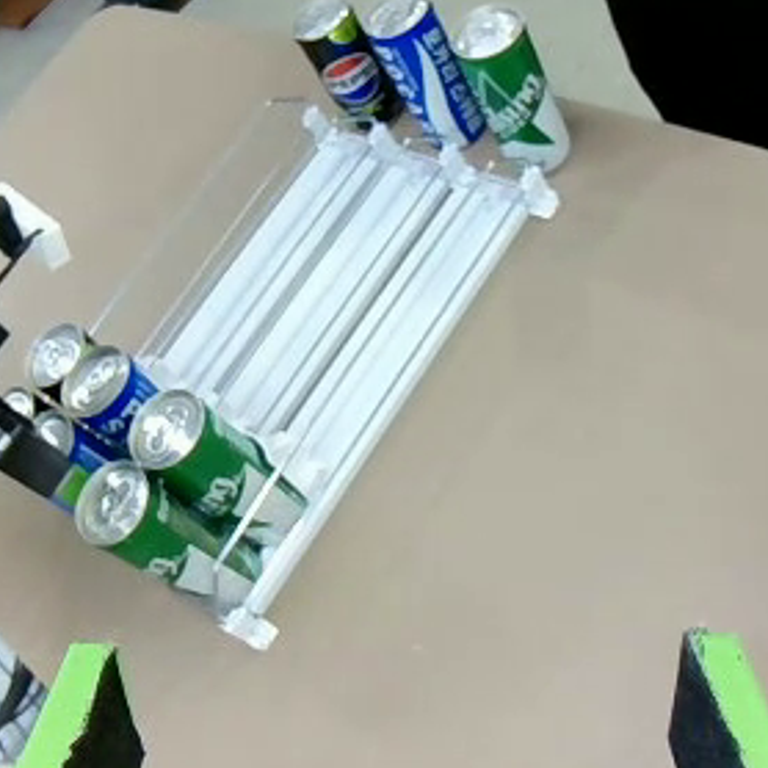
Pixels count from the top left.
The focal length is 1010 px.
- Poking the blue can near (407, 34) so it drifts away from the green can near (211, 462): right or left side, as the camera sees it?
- left
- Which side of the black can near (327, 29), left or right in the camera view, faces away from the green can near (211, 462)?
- right
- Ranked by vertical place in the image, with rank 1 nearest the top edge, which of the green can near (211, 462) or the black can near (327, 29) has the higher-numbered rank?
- the green can
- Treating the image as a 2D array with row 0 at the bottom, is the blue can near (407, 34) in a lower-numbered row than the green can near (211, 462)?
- no
